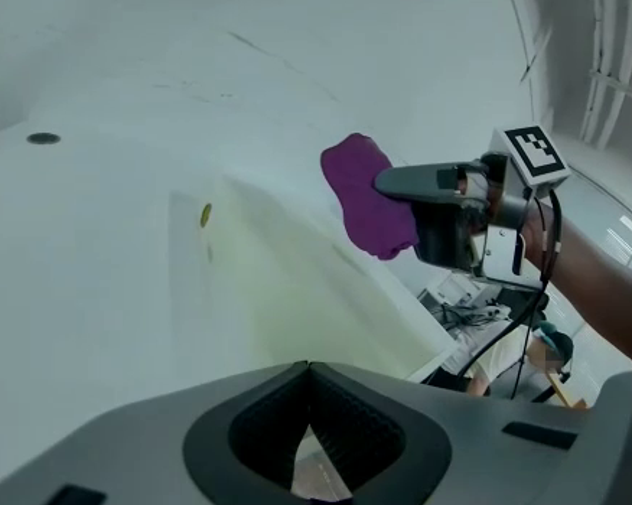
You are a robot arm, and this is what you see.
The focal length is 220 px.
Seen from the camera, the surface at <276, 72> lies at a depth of 44.7 cm.
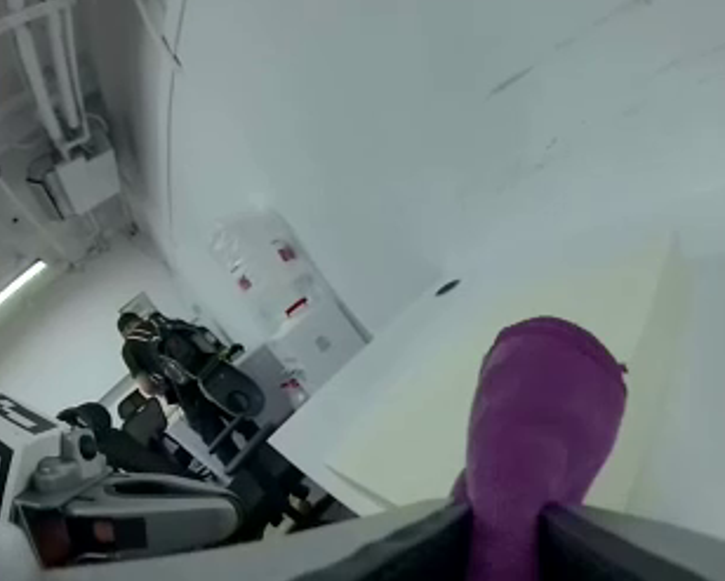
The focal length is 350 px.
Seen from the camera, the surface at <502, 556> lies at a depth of 7.9 cm.
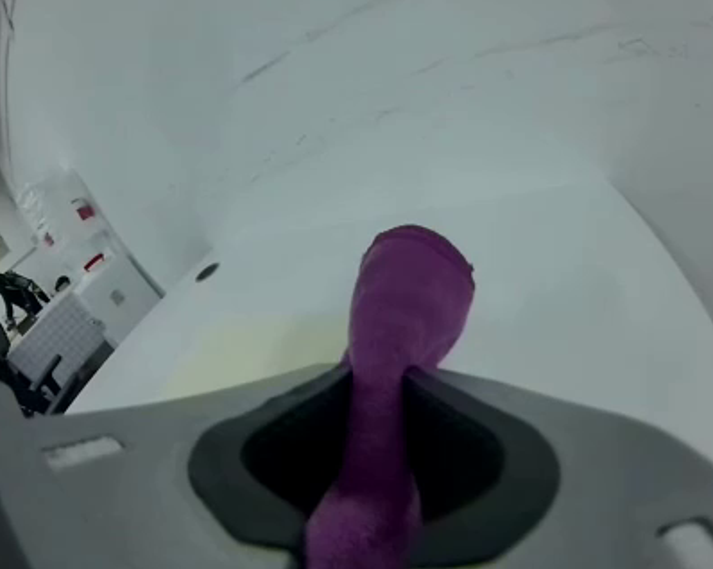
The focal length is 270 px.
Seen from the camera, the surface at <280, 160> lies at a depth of 45.2 cm.
